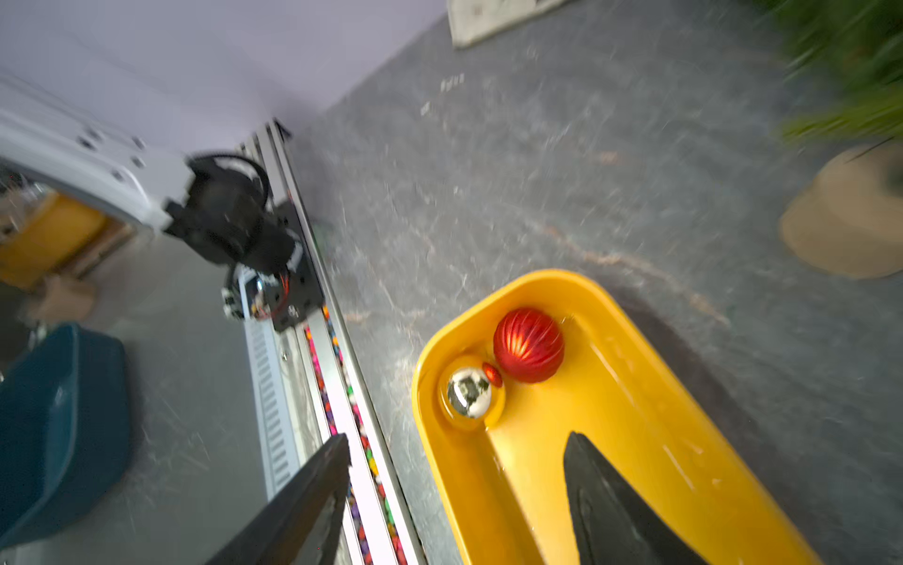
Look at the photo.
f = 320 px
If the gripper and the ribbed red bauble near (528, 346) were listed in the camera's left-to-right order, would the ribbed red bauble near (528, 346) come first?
No
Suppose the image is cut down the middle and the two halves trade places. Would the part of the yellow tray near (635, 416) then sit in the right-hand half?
No
